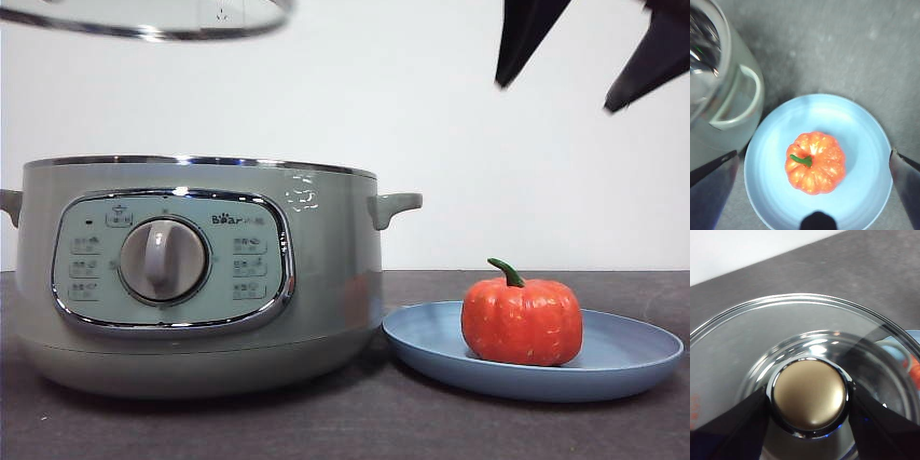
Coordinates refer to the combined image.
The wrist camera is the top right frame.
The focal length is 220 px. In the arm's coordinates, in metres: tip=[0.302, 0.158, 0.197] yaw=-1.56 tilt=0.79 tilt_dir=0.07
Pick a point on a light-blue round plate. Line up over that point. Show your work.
Light-blue round plate: at (859, 124)
Going straight down, the gripper lands at: (820, 182)
Error right in the image ≈ 0.058 m
Error up in the image ≈ 0.087 m
Image right, in the arm's axes = (cos(yaw), sin(yaw)) = (cos(-1.56), sin(-1.56)) = (0.011, -1.000)
Image up, in the arm's axes = (-sin(yaw), cos(yaw)) = (1.000, 0.011)
Move = error right × image right + error up × image up = 0.058 × (0.011, -1.000) + 0.087 × (1.000, 0.011) = (0.088, -0.057) m
Goal = tip + move = (0.302, 0.158) + (0.088, -0.057) = (0.390, 0.101) m
Length of the move = √(0.088² + (-0.057)²) = 0.105 m
Already lined up (within 0.02 m)? 0.105 ≥ 0.02, so no
